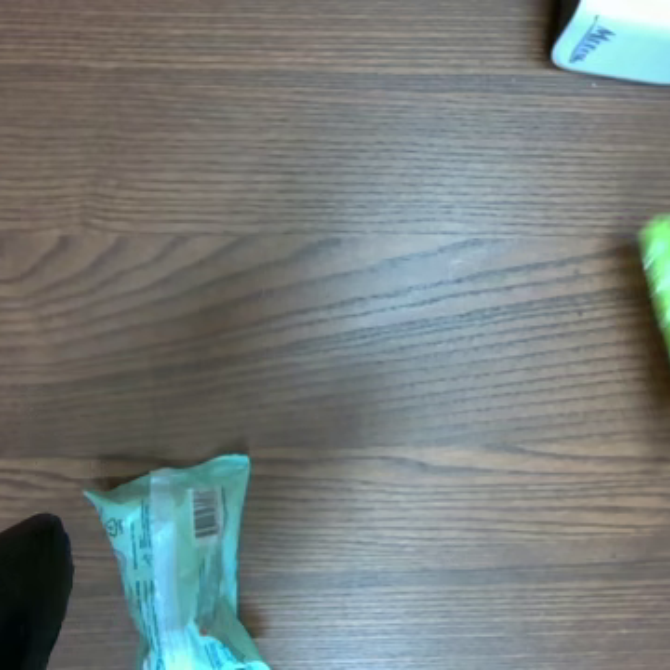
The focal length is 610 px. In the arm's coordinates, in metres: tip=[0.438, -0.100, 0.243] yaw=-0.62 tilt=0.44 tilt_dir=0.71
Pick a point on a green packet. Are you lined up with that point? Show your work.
Green packet: pixel (168, 512)
Spot straight below the gripper: (331, 384)
Error right in the image: about -0.084 m
Error up in the image: about -0.063 m
Image right, in the arm's axes = (cos(yaw), sin(yaw)) = (cos(-0.62), sin(-0.62)) = (0.814, -0.581)
Image up, in the arm's axes = (-sin(yaw), cos(yaw)) = (0.581, 0.814)
Move = error right * image right + error up * image up = -0.084 * (0.814, -0.581) + (-0.063) * (0.581, 0.814) = (-0.105, -0.002) m
Target = tip + move = (0.438, -0.100) + (-0.105, -0.002) = (0.333, -0.102) m
Distance to move = sqrt((-0.105)^2 + (-0.002)^2) = 0.105 m
Lined up (within 0.02 m)? 0.105 >= 0.02, so no
